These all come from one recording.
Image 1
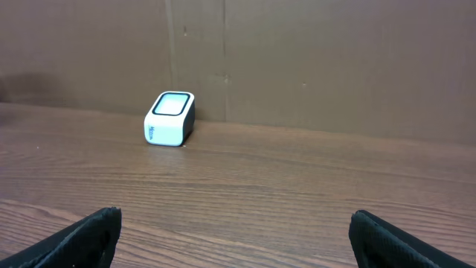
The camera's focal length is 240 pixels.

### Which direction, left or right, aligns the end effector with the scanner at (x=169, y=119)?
left

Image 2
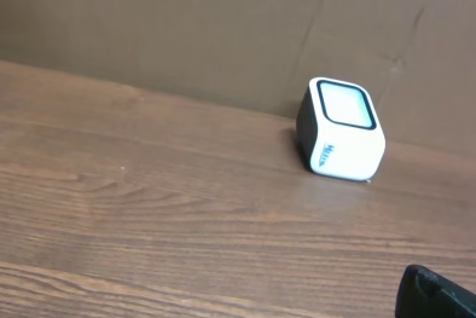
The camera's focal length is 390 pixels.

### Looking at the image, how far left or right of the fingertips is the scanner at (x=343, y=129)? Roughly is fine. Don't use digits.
right one hundred ninety-four millimetres

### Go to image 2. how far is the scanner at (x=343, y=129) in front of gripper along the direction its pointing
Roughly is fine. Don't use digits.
three hundred sixty-six millimetres

